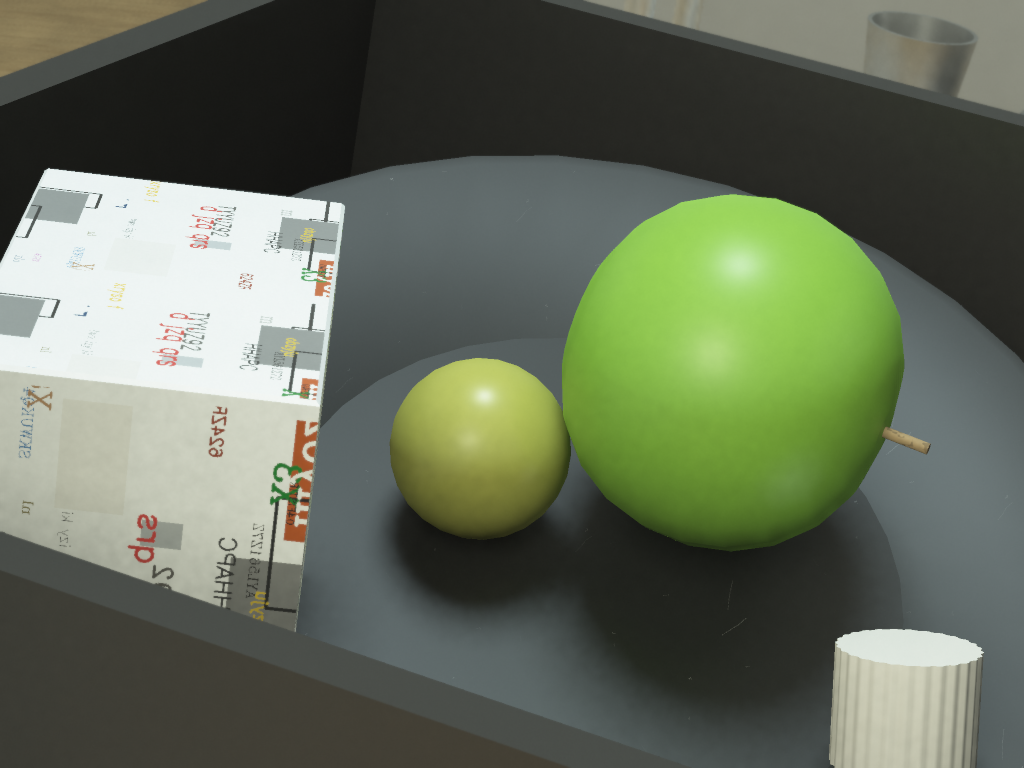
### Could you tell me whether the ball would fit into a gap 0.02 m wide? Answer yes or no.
No

